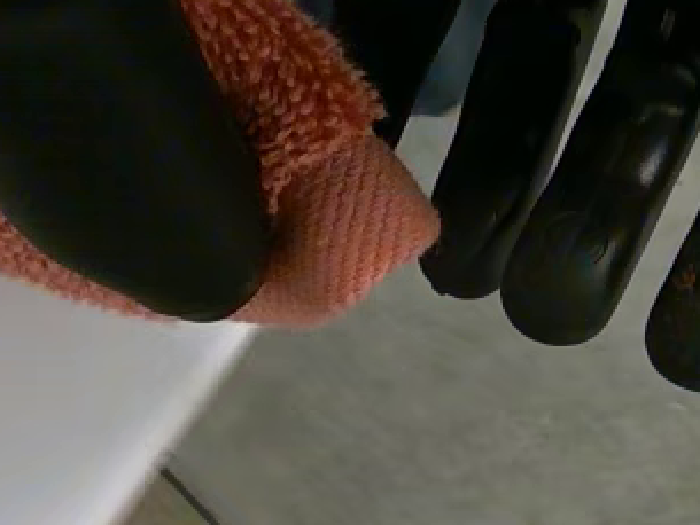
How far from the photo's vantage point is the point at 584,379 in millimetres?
821

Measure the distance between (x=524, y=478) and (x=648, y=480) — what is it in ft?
0.414

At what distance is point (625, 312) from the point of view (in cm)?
77.4

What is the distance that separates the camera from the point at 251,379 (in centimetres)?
96.4

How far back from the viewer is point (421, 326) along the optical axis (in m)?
0.855

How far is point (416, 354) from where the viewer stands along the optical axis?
2.868 feet

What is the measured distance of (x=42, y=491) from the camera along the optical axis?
0.626 ft

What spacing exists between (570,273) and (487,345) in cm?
73.0

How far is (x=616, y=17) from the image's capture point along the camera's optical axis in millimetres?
661

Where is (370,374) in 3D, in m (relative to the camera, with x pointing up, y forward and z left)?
(-0.114, 0.907, -0.022)

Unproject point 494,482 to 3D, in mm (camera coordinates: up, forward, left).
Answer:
(-232, 927, -153)

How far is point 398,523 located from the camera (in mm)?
1009

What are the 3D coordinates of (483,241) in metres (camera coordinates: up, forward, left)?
(0.003, 0.136, -0.020)

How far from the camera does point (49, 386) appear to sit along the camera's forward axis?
0.202 metres
